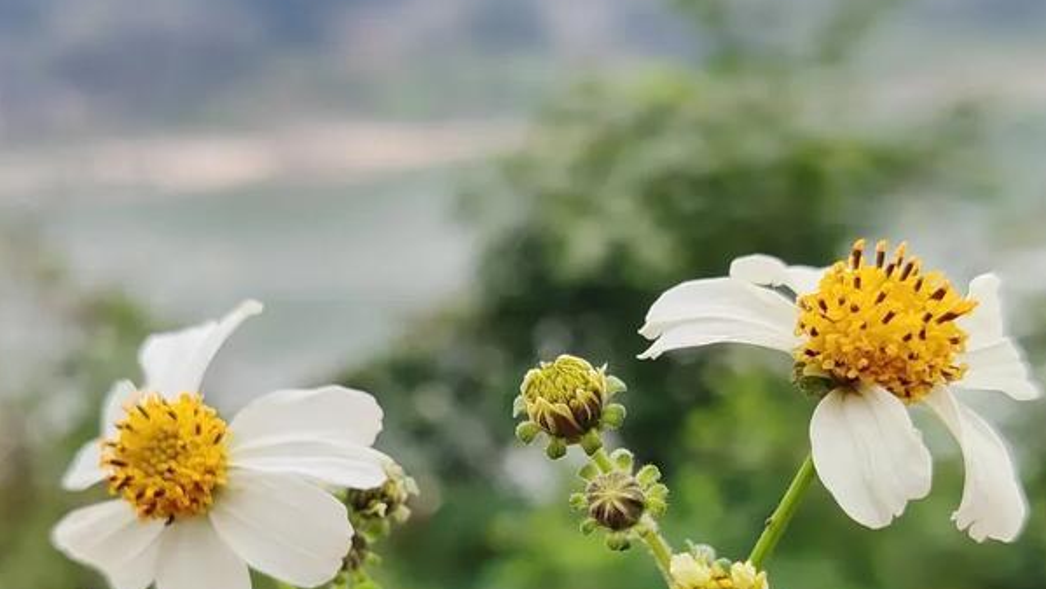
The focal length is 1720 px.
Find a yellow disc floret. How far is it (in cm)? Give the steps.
Position in the image: (882, 324)
Edges: (800, 315), (968, 332)
Size in pixels = sqrt((968 - 800)^2 + (332 - 315)^2) = 169 px
True size ≈ 1.2 cm
Distance from the camera = focal length * true size / size in pixels = 1720 * 1.2 / 169 = 12.2 cm
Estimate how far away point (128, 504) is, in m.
0.123
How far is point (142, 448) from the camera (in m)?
0.122
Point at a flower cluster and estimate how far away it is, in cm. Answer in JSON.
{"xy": [355, 493], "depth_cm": 12.6}
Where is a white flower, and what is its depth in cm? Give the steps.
Position in the image: (872, 373)
Edges: (694, 280), (1024, 498)
Size in pixels = sqrt((1024 - 694)^2 + (498 - 280)^2) = 396 px
True size ≈ 2.7 cm
Distance from the camera = focal length * true size / size in pixels = 1720 * 2.7 / 396 = 11.7 cm
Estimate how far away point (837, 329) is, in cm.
11.6
